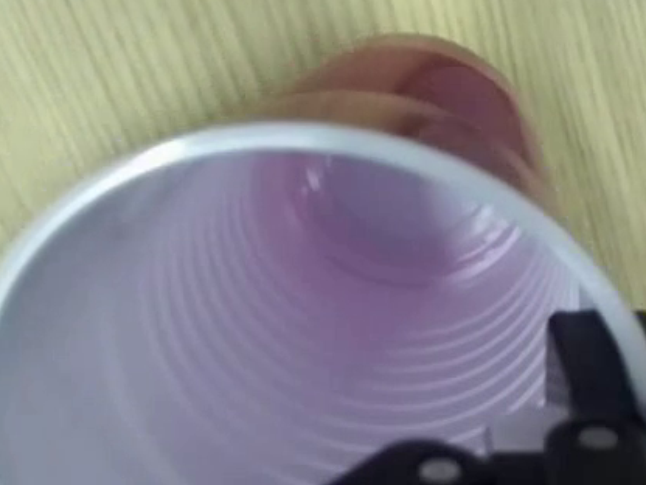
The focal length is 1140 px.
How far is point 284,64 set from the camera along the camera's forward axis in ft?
1.100

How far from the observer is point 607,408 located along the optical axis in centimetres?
13.5

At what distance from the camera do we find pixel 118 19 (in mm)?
334

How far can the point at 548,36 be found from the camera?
323mm

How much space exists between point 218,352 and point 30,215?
174mm

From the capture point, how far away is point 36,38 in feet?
1.116

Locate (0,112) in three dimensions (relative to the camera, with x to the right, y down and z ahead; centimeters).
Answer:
(-9.6, -3.9, 35.2)

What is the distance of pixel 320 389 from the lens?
8.76 inches

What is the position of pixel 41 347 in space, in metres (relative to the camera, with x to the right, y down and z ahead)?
(-0.040, 0.015, 0.167)

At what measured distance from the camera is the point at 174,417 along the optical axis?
0.196 m

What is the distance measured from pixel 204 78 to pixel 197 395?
0.517 ft

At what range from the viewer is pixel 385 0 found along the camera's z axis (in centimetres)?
32.4

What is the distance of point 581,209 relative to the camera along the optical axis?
1.134 ft

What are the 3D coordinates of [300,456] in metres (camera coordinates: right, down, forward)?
(-0.004, 0.039, 0.207)
